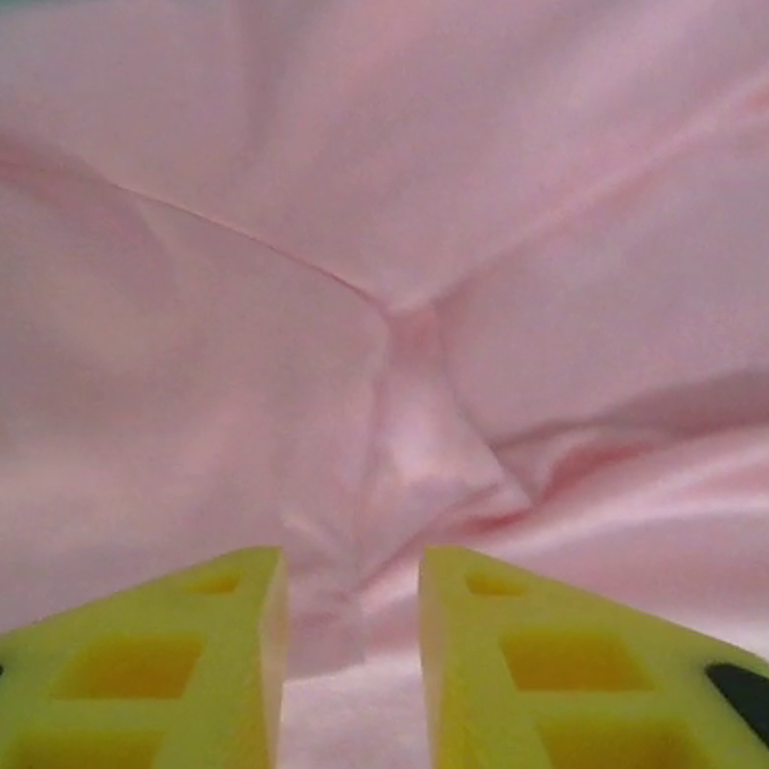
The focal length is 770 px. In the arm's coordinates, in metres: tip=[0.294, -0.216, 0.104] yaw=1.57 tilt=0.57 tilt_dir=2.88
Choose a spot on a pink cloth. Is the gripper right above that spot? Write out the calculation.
Pink cloth: at (530, 238)
Where the gripper would land: (290, 487)
Error right in the picture ~ 0.060 m
Error up in the picture ~ 0.059 m
Picture right, in the arm's axes = (cos(yaw), sin(yaw)) = (cos(1.57), sin(1.57)) = (0.001, 1.000)
Picture up, in the arm's axes = (-sin(yaw), cos(yaw)) = (-1.000, 0.001)
Move = error right * picture right + error up * picture up = 0.060 * (0.001, 1.000) + 0.059 * (-1.000, 0.001) = (-0.059, 0.060) m
Goal = tip + move = (0.294, -0.216) + (-0.059, 0.060) = (0.235, -0.156) m
Length of the move = sqrt((-0.059)**2 + 0.060**2) = 0.084 m
Lined up (within 0.02 m)? 0.084 >= 0.02, so no
